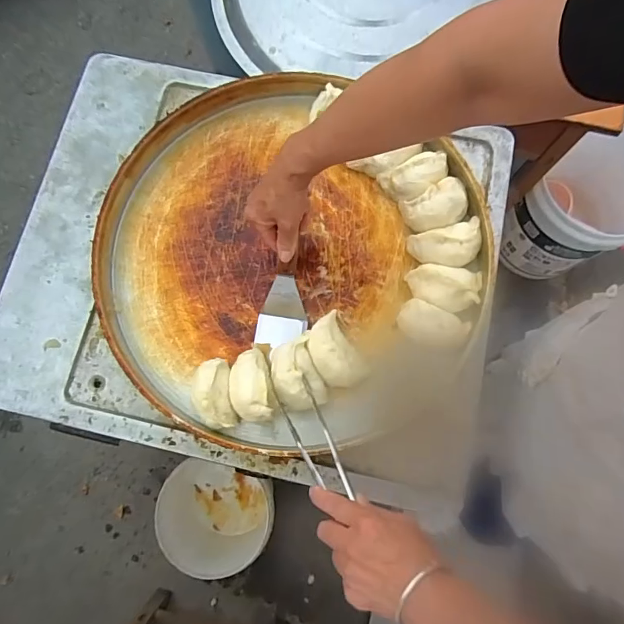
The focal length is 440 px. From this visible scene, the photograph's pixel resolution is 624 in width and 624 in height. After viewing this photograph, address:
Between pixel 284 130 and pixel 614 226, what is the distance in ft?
3.49

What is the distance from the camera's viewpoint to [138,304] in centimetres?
65.5

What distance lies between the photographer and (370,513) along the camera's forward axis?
1.414ft

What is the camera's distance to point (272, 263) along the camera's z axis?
66.2 cm

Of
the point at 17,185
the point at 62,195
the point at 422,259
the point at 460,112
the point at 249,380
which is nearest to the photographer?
the point at 460,112

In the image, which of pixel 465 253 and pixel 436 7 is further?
pixel 436 7

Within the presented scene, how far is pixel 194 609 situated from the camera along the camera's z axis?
3.983 feet

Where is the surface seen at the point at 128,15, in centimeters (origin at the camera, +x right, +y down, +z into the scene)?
(-69.8, -112.7, 164.5)

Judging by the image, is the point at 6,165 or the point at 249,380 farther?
the point at 6,165

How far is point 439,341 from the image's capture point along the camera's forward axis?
0.56 meters

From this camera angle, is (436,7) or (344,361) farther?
(436,7)

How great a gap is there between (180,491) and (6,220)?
1059 mm

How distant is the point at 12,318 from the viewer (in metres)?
0.69

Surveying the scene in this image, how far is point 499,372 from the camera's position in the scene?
2.611 feet

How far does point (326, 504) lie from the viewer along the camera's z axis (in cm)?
45.9

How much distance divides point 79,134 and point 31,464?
103.6 cm

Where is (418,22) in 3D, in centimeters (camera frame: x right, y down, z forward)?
(17.7, -48.1, 72.3)

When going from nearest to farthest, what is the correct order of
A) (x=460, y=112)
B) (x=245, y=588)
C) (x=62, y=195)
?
(x=460, y=112)
(x=62, y=195)
(x=245, y=588)

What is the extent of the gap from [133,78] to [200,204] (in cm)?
29.5

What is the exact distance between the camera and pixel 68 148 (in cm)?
74.4

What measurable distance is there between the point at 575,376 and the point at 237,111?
0.61m

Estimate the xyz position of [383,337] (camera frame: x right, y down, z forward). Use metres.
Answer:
(0.102, 0.035, 0.633)

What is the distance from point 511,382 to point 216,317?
47.6cm
